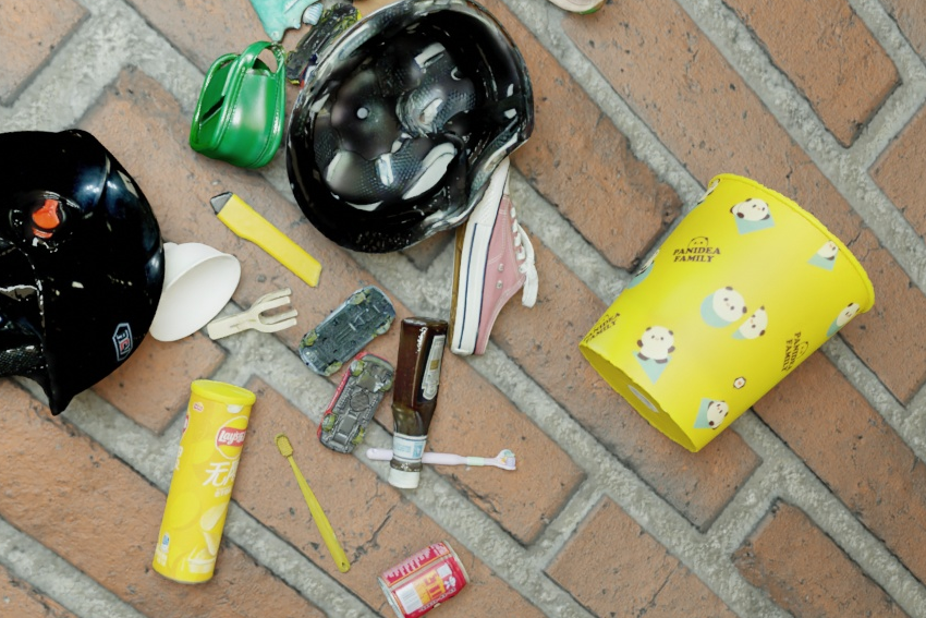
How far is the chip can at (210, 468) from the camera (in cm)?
109.7
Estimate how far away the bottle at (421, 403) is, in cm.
114.8
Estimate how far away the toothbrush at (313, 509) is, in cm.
116.5
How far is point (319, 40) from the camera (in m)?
1.05
